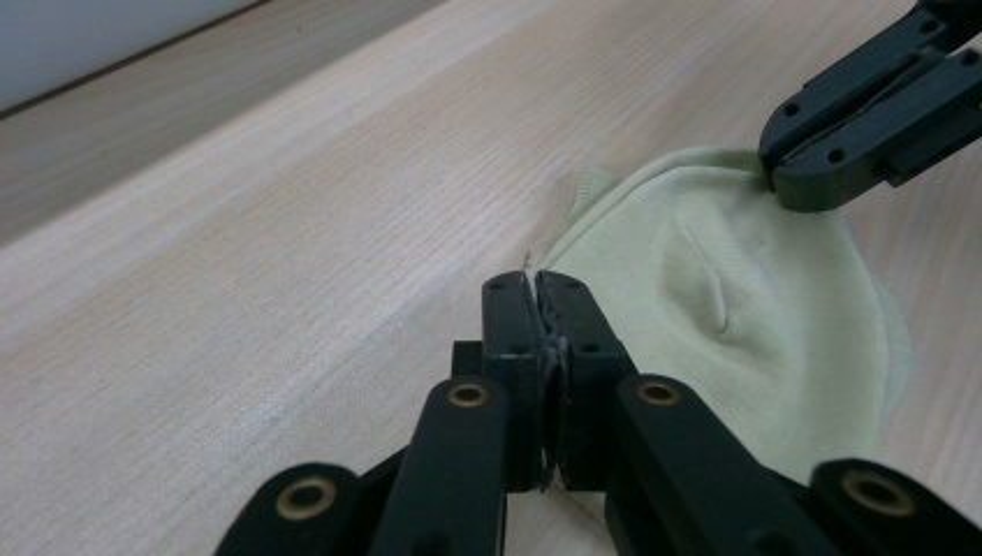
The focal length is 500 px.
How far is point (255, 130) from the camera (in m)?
0.137
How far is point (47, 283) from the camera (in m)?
0.109
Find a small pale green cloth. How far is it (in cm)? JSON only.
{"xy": [749, 306], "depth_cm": 11.5}
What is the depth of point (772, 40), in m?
0.203
